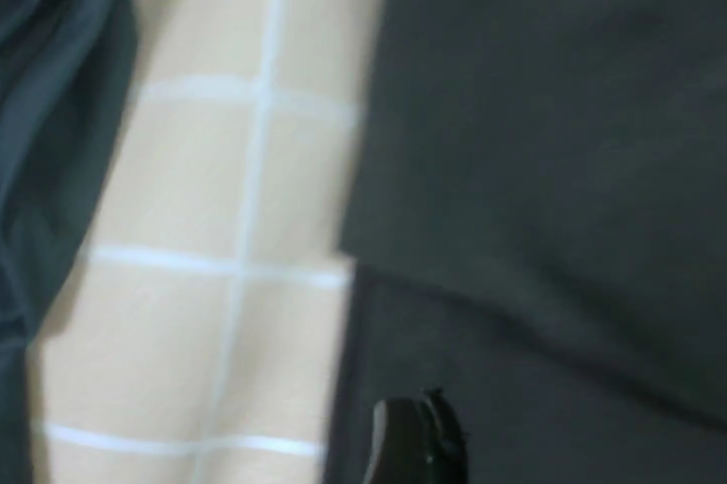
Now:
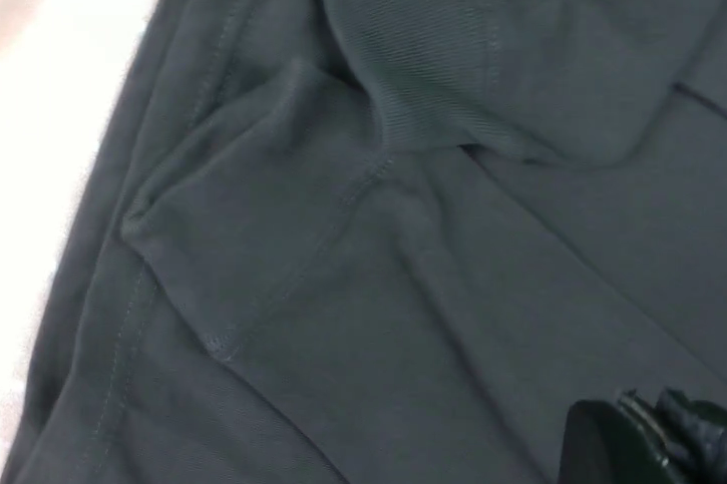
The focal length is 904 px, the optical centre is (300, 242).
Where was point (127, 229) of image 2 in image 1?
out of view
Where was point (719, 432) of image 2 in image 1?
on the gripper
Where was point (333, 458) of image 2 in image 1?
out of view
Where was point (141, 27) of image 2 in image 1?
out of view
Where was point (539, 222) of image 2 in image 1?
out of view
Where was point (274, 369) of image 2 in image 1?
out of view
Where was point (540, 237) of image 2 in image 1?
out of view
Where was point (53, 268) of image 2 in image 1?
out of view
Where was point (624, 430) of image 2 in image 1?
on the gripper
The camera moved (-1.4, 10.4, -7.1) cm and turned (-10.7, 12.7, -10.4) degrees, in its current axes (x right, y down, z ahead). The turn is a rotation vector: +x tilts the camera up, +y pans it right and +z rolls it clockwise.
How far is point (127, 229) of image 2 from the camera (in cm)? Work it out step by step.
In image 1: out of view, so can't triangulate
Depth by eye ≈ 28.3 cm
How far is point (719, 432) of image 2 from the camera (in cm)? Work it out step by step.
In image 1: it moves with the camera, so can't triangulate
Depth by eye ≈ 10.1 cm
